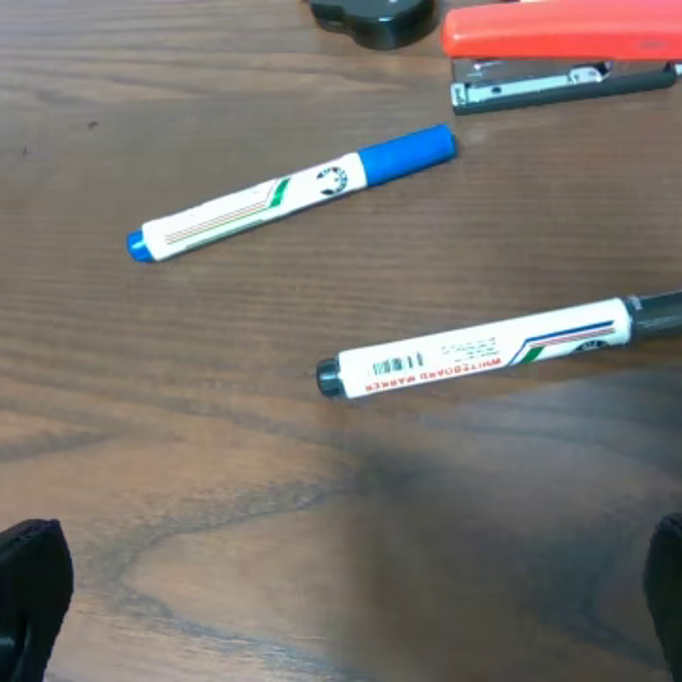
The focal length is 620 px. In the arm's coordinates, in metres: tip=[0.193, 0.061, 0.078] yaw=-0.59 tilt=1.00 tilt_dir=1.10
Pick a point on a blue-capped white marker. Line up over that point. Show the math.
Blue-capped white marker: pixel (391, 160)
Where the gripper would land: (412, 634)
Gap right in the image ≈ 0.002 m
Gap up in the image ≈ 0.171 m
Image right, in the arm's axes = (cos(yaw), sin(yaw)) = (cos(-0.59), sin(-0.59)) = (0.831, -0.556)
Image up, in the arm's axes = (-sin(yaw), cos(yaw)) = (0.556, 0.831)
Move = gap right × image right + gap up × image up = 0.002 × (0.831, -0.556) + 0.171 × (0.556, 0.831) = (0.097, 0.141) m
New position = tip + move = (0.193, 0.061) + (0.097, 0.141) = (0.290, 0.202) m
Length of the move = √(0.097² + 0.141²) = 0.171 m
Lined up before the move (within 0.02 m)? 0.171 ≥ 0.02, so no
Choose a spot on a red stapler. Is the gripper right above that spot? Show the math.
Red stapler: pixel (552, 50)
Where the gripper would land: (412, 634)
Gap right in the image ≈ 0.069 m
Gap up in the image ≈ 0.204 m
Image right, in the arm's axes = (cos(yaw), sin(yaw)) = (cos(-0.59), sin(-0.59)) = (0.831, -0.556)
Image up, in the arm's axes = (-sin(yaw), cos(yaw)) = (0.556, 0.831)
Move = gap right × image right + gap up × image up = 0.069 × (0.831, -0.556) + 0.204 × (0.556, 0.831) = (0.171, 0.131) m
New position = tip + move = (0.193, 0.061) + (0.171, 0.131) = (0.364, 0.192) m
Length of the move = √(0.171² + 0.131²) = 0.215 m
Lined up (within 0.02 m)? 0.215 ≥ 0.02, so no
